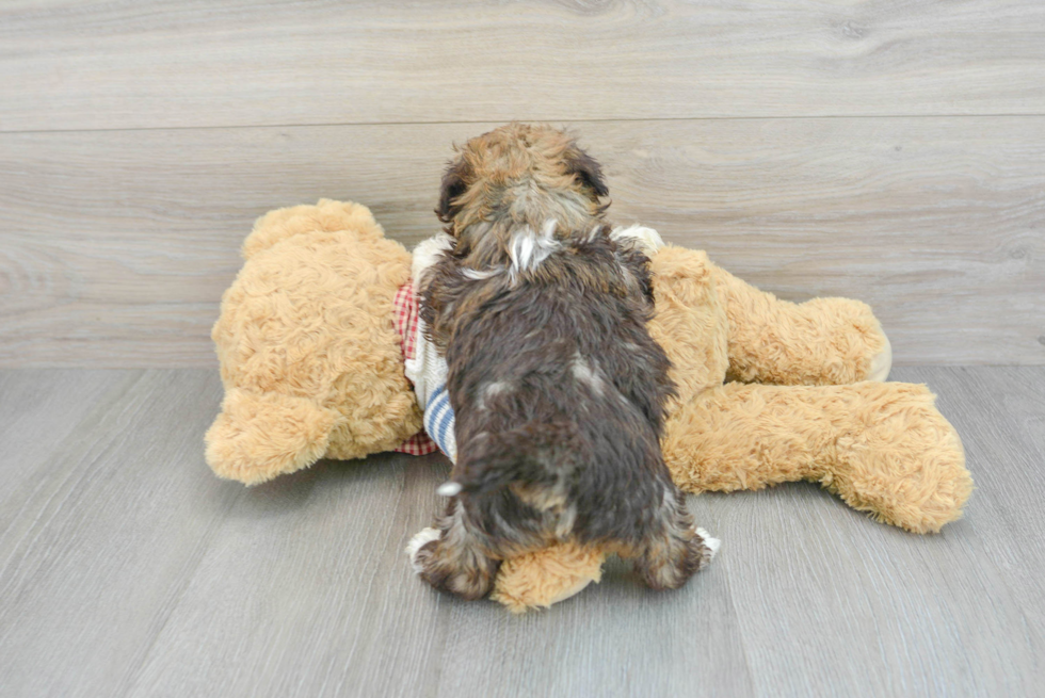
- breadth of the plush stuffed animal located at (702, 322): 237 millimetres.
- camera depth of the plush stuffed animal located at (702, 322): 627 millimetres.
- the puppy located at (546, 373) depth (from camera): 514 millimetres.
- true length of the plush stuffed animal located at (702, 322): 459 millimetres.
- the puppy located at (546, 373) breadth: 115 millimetres.
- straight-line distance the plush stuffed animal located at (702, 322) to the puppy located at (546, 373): 153 millimetres.
